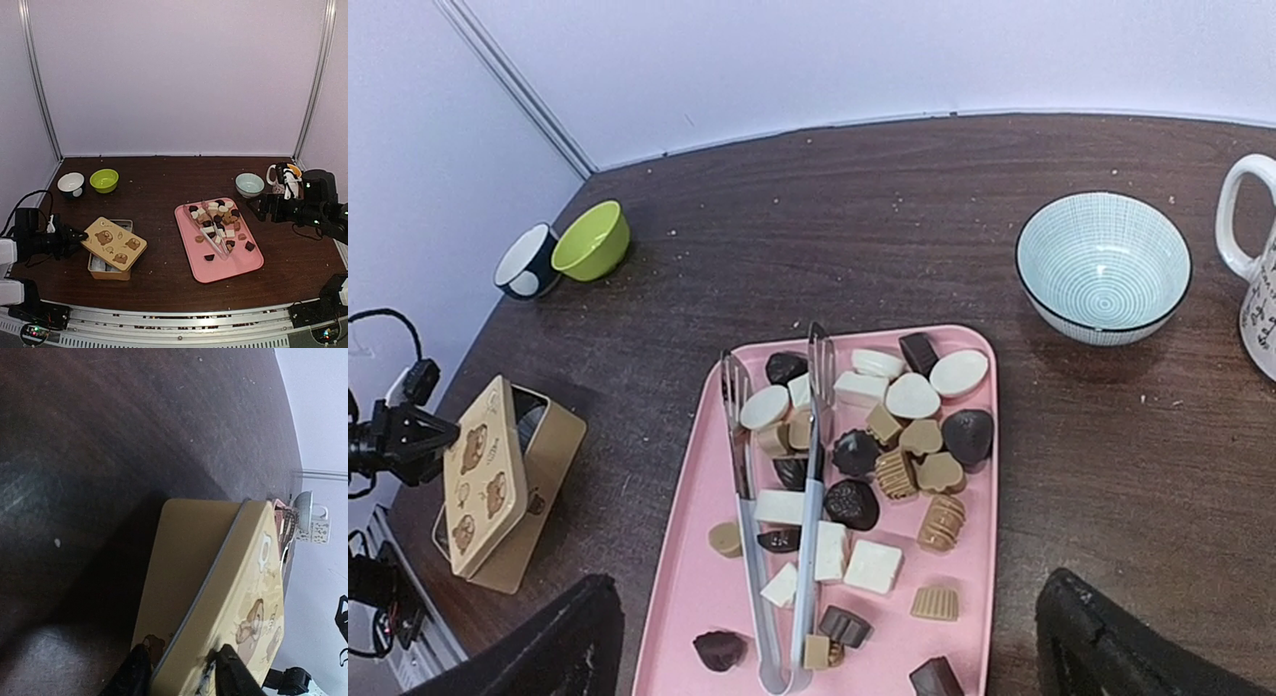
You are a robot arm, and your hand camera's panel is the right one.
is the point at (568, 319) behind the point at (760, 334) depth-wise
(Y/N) Y.
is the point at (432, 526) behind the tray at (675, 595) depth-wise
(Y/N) Y.
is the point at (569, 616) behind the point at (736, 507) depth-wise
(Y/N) N.
